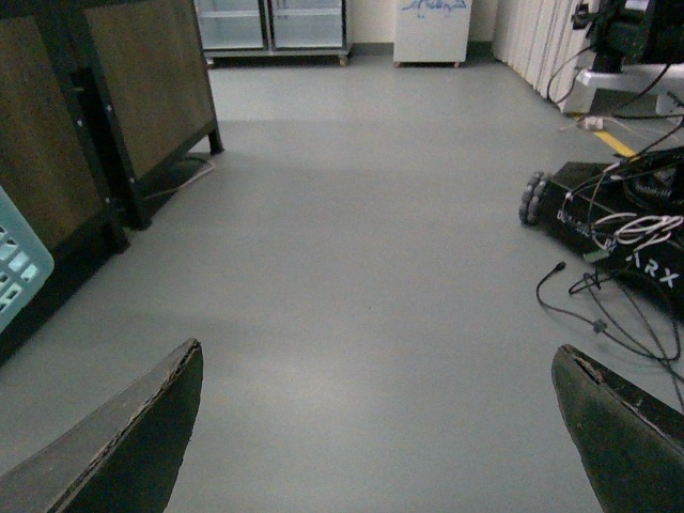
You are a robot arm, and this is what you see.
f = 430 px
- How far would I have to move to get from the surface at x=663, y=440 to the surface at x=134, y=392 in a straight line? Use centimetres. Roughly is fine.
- around 9 cm
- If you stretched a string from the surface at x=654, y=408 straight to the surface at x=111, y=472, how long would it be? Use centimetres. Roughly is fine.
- around 9 cm
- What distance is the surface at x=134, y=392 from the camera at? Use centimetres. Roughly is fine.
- around 8 cm
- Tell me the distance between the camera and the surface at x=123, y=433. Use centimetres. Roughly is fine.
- around 7 cm
